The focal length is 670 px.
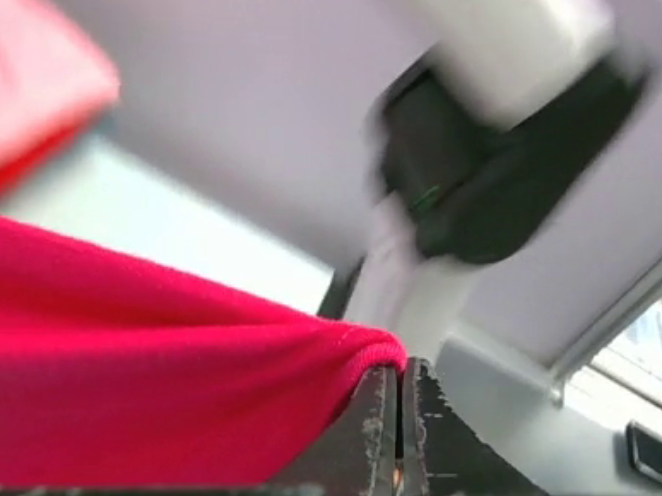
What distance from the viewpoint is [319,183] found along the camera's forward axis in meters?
0.81

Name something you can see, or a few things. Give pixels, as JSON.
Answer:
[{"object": "fabric", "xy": [62, 375]}]

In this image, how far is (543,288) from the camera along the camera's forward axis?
0.80 metres

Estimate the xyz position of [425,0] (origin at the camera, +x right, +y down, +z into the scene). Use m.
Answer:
(0.035, -0.090, 0.246)

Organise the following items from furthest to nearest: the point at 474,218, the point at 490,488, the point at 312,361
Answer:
1. the point at 474,218
2. the point at 312,361
3. the point at 490,488

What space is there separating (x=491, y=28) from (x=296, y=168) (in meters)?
0.56

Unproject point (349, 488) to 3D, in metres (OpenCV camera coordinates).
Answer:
(0.002, 0.028, 0.077)

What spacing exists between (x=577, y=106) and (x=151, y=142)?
24.98 inches

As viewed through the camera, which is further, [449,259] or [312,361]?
[449,259]

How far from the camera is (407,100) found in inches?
14.50

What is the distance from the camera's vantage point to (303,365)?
0.15 meters

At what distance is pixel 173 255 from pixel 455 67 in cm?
49.6

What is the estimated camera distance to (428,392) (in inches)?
4.59

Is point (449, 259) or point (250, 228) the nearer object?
point (449, 259)

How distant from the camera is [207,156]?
2.724 ft

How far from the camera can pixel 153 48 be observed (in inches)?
30.24

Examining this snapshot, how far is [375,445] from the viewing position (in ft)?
0.30

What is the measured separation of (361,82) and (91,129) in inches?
12.35
